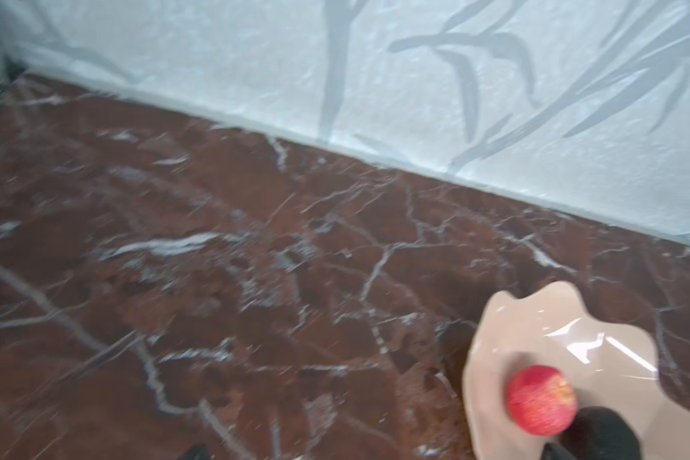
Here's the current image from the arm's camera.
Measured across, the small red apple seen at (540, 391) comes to 58 millimeters.
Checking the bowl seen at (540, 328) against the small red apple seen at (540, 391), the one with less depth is the small red apple.
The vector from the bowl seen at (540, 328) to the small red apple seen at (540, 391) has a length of 78 millimeters.
